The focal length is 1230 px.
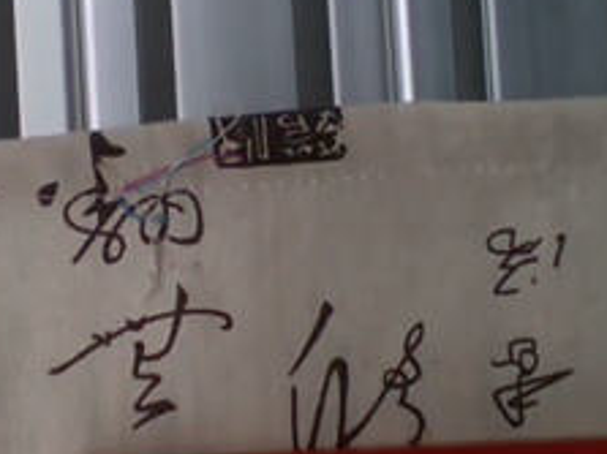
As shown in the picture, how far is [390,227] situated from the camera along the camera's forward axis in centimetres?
30.7

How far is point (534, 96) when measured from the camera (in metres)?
0.316

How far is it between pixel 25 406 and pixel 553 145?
5.70 inches

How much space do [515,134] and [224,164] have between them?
2.80 inches

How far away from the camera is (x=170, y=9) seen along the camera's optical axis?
31.2cm

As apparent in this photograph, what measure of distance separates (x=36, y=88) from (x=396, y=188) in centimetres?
9.4

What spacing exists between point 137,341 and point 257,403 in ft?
0.110

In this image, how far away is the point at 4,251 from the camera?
29.9cm

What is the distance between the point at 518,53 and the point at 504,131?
2.5cm

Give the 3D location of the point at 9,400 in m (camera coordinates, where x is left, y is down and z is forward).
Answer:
(0.073, 0.043, 0.299)

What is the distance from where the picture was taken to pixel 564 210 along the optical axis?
1.018 ft

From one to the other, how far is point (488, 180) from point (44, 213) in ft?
0.360

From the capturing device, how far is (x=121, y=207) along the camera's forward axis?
11.80 inches

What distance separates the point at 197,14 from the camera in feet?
1.025

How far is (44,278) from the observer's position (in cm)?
30.0

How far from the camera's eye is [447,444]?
0.981ft

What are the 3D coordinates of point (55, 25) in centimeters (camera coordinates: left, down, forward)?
(6.3, -5.1, 31.0)

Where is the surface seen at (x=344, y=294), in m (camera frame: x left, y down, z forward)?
(-0.010, 0.017, 0.307)
